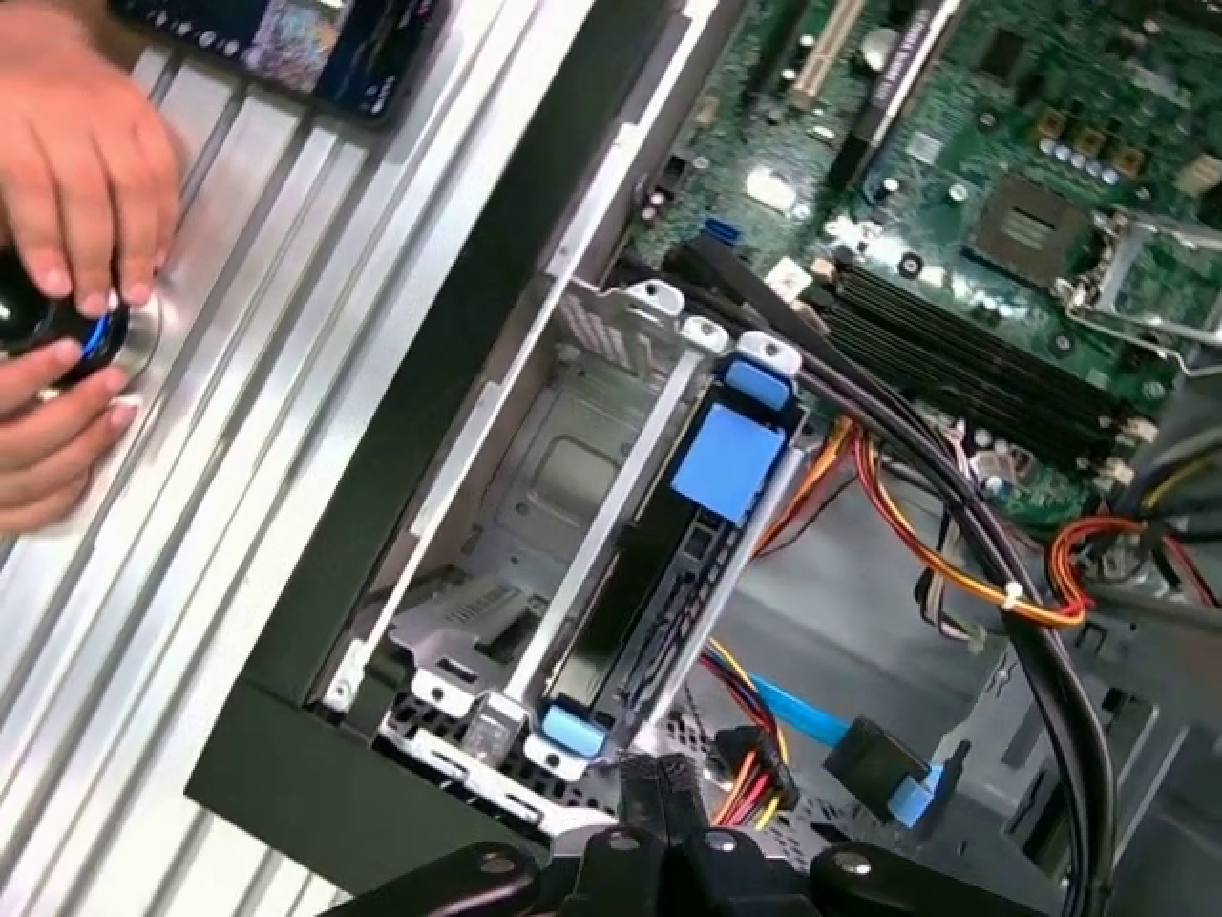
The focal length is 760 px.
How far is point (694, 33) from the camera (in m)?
0.195
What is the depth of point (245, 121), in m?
0.378
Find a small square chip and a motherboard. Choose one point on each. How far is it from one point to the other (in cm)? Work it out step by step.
Small square chip: at (1028, 230), depth ≈ 33.3 cm
Motherboard: at (990, 176), depth ≈ 33.5 cm
Gap across the image ≈ 2.9 cm
Depth gap = 33.5 - 33.3 = 0.2 cm
Distance = sqrt(gap across the image^2 + depth gap^2) = sqrt(2.9^2 + 0.2^2) = 2.9 cm
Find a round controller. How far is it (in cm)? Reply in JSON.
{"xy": [121, 339], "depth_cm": 36.0}
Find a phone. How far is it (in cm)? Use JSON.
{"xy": [346, 56], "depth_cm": 36.1}
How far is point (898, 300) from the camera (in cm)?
33.2
